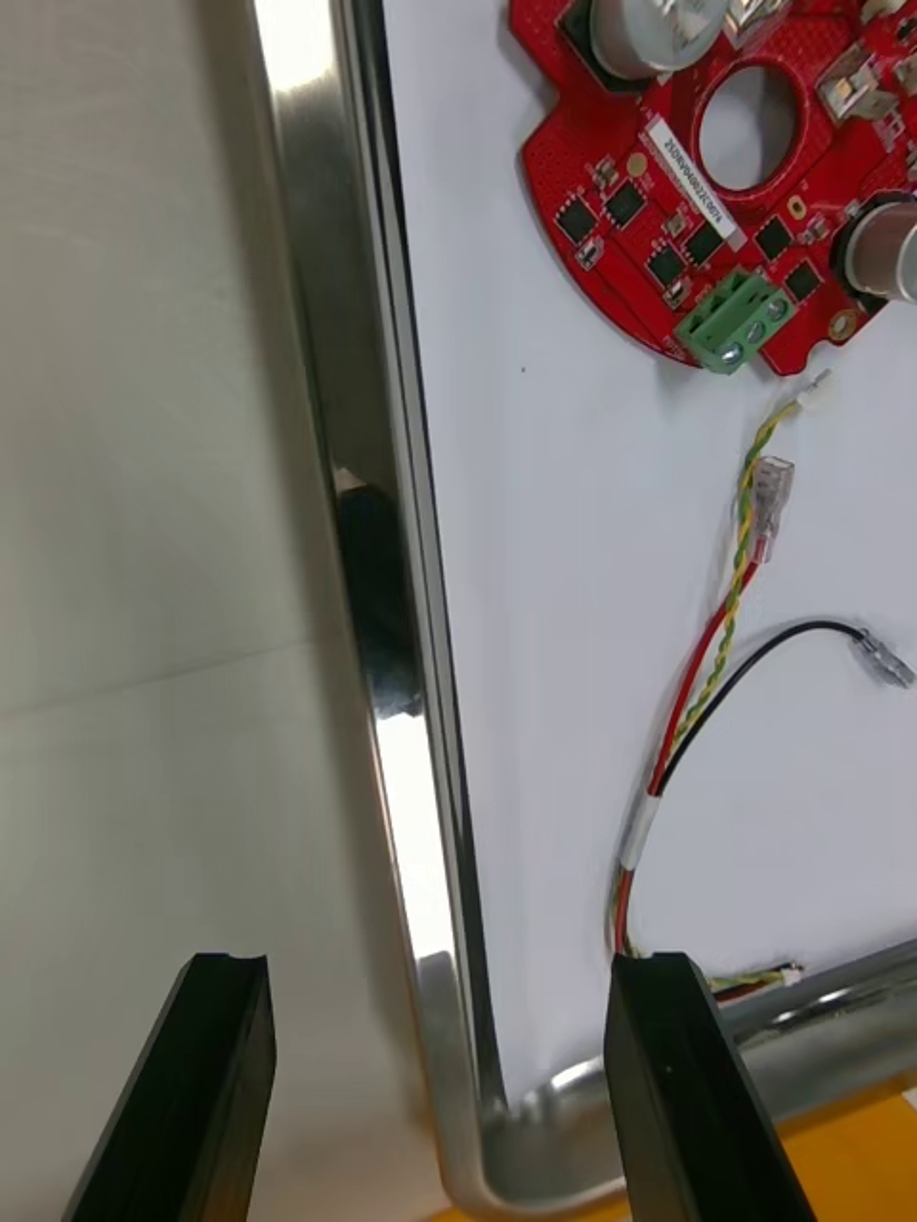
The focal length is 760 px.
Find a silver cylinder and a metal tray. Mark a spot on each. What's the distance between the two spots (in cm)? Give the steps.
Silver cylinder: at (883, 252), depth: about 13.4 cm
Metal tray: at (323, 90), depth: about 11.3 cm
Gap across the image: about 9.8 cm
Depth gap = 13.4 - 11.3 = 2.1 cm
Distance = sqrt(gap across the image^2 + depth gap^2) = sqrt(9.8^2 + 2.1^2) = 10.0 cm
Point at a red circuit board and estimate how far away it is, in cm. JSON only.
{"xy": [822, 176], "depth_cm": 13.5}
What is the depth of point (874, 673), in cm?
20.0
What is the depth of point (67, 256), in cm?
11.8
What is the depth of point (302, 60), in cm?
11.0
